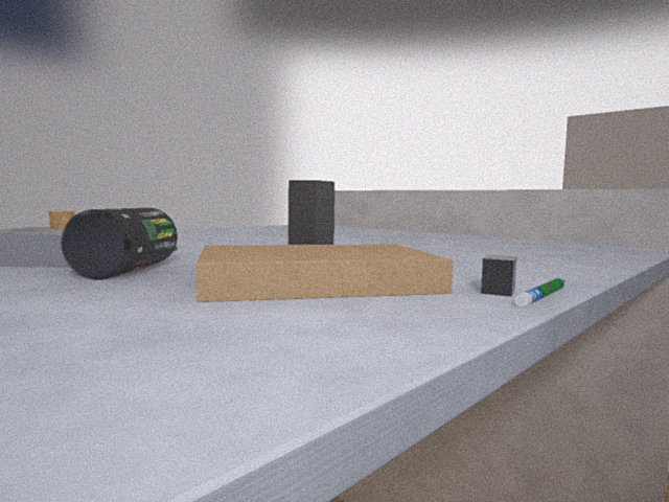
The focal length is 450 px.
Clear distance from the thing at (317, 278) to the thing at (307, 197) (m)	0.005m
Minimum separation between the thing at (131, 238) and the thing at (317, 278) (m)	0.053m
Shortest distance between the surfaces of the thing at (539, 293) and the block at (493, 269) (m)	0.014m
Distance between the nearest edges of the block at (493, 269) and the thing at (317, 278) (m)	0.026m
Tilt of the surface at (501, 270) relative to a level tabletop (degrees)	90 deg
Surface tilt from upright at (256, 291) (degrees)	0 deg
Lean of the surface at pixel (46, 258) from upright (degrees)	0 deg
